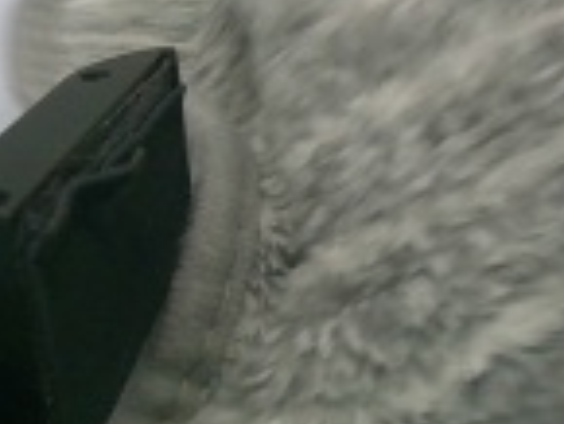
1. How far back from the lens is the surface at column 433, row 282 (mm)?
Close to 107 mm.
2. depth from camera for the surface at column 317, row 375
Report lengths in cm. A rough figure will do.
It's 11 cm away.
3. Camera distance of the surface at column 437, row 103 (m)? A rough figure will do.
It's about 0.12 m away.
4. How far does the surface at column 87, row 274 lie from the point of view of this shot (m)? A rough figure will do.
0.09 m from the camera.
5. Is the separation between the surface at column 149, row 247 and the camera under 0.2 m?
Yes
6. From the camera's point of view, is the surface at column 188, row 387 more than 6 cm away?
Yes
